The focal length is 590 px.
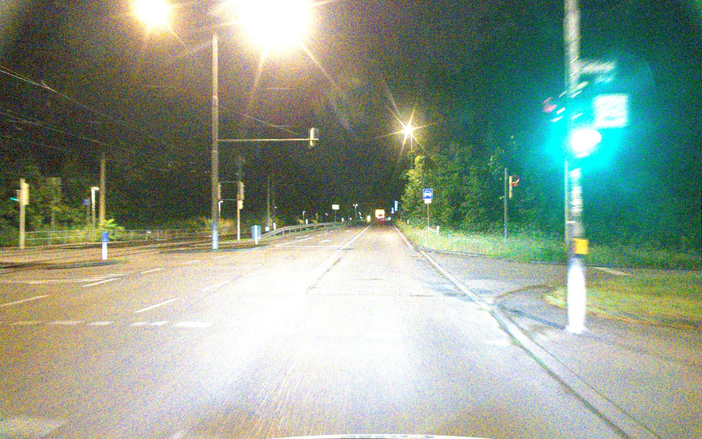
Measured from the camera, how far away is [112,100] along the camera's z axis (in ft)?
167

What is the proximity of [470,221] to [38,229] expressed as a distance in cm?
2817

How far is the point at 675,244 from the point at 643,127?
5.93 m

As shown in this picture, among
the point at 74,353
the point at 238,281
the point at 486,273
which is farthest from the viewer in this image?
the point at 486,273

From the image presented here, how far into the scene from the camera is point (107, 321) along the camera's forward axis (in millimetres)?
9179

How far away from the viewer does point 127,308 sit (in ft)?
34.5

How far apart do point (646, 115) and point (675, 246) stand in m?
8.20

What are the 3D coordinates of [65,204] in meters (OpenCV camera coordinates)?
(-22.82, -0.84, 46.21)

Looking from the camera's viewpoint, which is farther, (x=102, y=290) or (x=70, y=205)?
(x=70, y=205)

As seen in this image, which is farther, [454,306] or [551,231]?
[551,231]

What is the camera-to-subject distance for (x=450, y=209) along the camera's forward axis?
35.1 metres

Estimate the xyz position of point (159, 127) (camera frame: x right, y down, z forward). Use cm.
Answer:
(-1936, -824, 5782)

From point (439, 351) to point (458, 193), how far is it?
96.9 feet

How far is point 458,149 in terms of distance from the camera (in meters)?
34.9

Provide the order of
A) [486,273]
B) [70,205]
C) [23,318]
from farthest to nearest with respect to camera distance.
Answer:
1. [70,205]
2. [486,273]
3. [23,318]

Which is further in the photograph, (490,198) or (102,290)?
(490,198)

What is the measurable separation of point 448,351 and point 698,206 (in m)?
22.2

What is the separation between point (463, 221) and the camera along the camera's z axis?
35042 mm

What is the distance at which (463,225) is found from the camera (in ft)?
113

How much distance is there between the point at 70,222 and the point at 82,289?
125ft

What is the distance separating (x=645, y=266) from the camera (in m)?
22.2

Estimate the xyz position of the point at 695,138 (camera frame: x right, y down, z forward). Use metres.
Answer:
(15.55, -3.37, 27.04)

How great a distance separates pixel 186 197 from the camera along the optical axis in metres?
79.6
